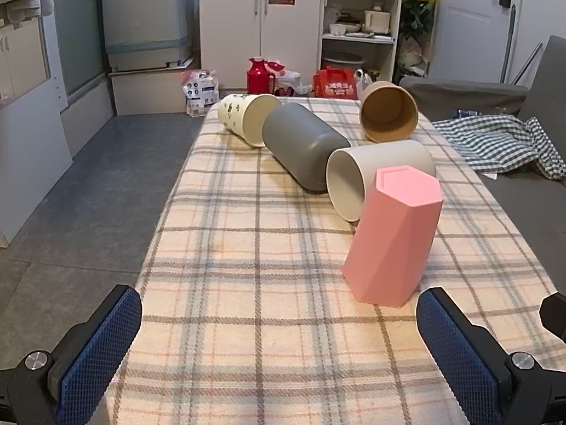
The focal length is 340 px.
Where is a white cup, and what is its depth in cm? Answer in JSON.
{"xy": [355, 160], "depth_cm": 29.7}
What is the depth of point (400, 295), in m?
0.24
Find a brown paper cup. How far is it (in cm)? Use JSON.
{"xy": [389, 111], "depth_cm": 51.8}
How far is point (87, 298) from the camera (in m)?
0.81
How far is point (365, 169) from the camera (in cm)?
29.4
